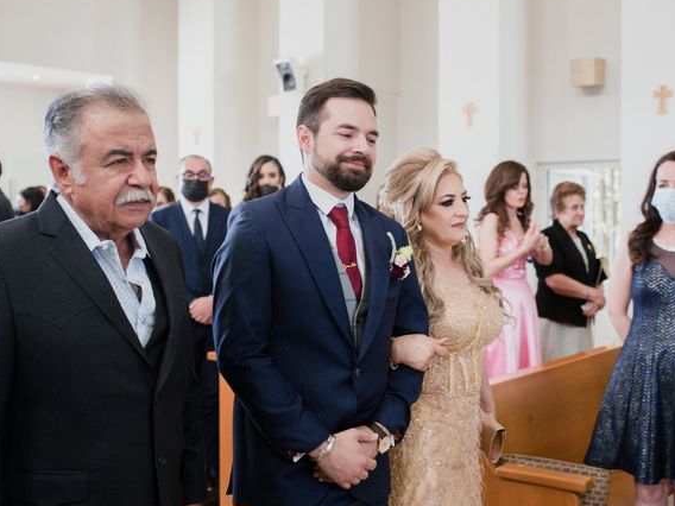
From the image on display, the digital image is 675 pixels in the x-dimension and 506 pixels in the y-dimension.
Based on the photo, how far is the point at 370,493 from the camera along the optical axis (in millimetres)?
2224

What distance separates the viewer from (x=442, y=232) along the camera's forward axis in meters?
2.81

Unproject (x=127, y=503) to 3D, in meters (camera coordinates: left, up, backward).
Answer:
(0.44, -0.52, -1.70)

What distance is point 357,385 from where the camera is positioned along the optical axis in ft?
7.18

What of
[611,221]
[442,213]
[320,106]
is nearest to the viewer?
[320,106]

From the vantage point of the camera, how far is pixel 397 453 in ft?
8.84

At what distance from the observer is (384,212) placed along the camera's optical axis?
296 cm

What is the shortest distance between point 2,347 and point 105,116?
0.52 m

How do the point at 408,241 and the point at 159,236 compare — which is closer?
the point at 159,236

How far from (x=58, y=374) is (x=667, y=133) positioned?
6.60m

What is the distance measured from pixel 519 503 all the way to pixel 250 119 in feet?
30.9

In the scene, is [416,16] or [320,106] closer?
[320,106]

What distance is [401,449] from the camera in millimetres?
2694

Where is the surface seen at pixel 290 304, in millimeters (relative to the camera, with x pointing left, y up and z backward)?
(123, -136, -2143)

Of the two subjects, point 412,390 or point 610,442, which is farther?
point 610,442

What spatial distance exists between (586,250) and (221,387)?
10.3 feet

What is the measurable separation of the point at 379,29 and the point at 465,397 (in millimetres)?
9255

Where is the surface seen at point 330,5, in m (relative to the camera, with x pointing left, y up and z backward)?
(0.08, 2.94, -9.68)

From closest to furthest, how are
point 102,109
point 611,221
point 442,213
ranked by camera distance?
point 102,109 < point 442,213 < point 611,221

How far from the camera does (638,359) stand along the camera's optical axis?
3350mm

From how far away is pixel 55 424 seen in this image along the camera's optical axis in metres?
1.63

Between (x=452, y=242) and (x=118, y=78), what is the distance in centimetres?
1020

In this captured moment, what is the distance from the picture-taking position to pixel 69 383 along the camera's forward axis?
1.63 metres
